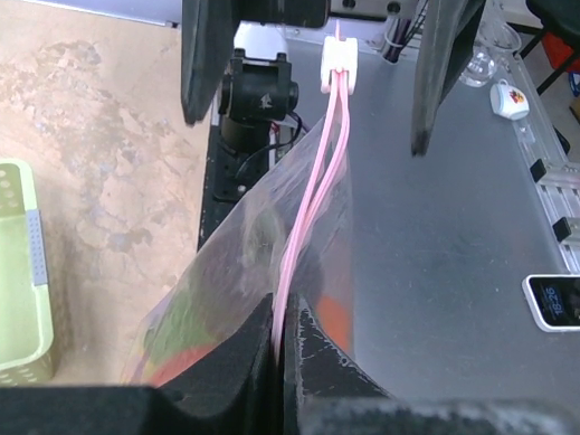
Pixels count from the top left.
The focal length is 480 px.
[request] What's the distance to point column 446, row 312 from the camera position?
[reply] 574 millimeters
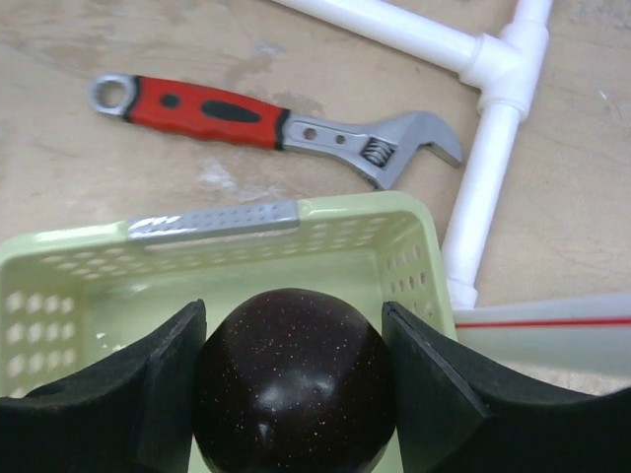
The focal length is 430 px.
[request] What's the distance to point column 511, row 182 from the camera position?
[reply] 310 millimeters
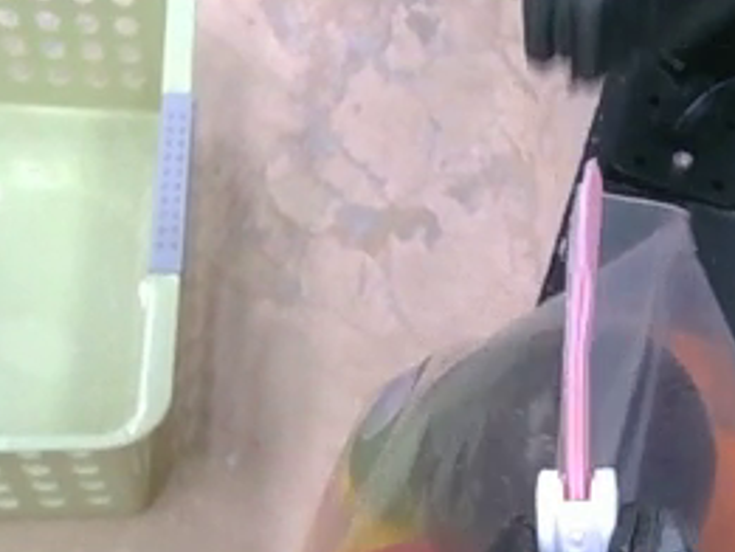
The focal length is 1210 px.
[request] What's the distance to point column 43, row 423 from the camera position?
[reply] 500 millimeters
